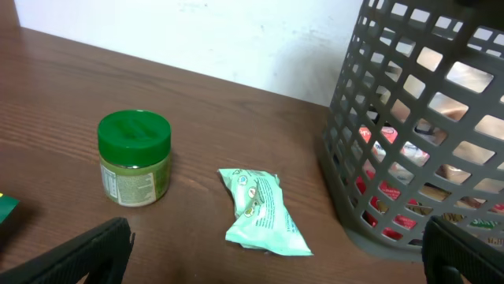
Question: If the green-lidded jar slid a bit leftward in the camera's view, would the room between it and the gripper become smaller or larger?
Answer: larger

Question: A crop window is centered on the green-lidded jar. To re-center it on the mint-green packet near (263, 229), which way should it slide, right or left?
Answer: right

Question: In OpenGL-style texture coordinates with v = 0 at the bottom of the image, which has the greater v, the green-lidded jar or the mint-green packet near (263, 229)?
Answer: the green-lidded jar

